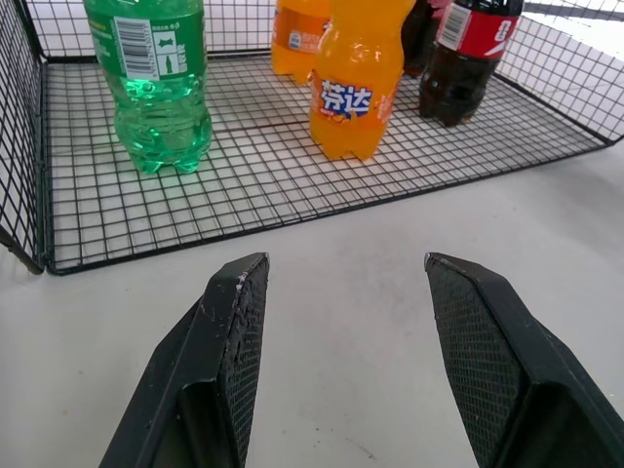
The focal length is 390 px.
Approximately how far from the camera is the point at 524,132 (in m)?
0.395

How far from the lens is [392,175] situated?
309 millimetres

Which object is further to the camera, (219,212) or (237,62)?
(237,62)

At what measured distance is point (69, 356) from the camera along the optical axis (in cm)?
17.5

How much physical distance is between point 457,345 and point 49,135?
1.017 ft

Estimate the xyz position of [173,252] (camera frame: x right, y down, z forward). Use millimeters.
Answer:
(-80, 9, 224)

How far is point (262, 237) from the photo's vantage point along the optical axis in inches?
9.53

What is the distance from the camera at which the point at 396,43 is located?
0.799 ft

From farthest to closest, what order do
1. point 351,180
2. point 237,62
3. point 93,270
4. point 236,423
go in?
1. point 237,62
2. point 351,180
3. point 93,270
4. point 236,423

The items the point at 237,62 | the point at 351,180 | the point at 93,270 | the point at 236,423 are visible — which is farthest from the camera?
the point at 237,62

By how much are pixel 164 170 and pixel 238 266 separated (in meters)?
0.214

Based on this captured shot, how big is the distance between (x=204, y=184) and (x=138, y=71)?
0.081 metres

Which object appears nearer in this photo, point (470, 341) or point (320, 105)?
point (470, 341)

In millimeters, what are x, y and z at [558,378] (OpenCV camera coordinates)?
(38, 22, 58)

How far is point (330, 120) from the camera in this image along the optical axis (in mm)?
277

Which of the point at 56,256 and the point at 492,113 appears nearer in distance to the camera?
the point at 56,256

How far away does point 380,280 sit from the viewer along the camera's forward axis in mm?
232

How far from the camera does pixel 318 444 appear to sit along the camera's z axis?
0.533 feet

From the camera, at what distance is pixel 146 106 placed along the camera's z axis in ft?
0.753

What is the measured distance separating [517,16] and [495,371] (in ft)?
1.068

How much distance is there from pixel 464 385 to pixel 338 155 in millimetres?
242

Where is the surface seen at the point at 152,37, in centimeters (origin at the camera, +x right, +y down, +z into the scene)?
(-8.5, -10.7, 20.4)

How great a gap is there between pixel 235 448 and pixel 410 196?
0.253 metres
